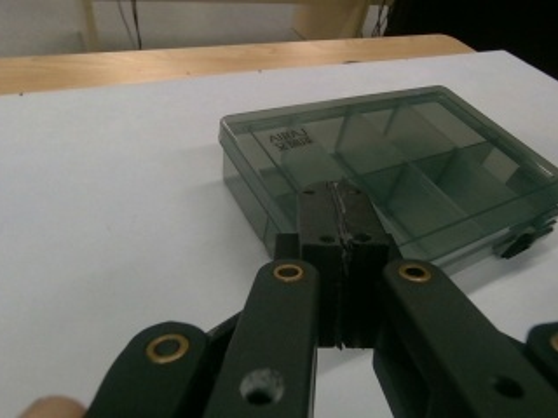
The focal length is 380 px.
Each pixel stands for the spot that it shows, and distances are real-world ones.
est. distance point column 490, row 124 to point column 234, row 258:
9 inches
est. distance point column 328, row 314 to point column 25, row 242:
7 inches
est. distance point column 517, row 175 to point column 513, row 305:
4 inches
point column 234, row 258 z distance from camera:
8 inches
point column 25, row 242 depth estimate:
8 inches
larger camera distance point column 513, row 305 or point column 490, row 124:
point column 490, row 124
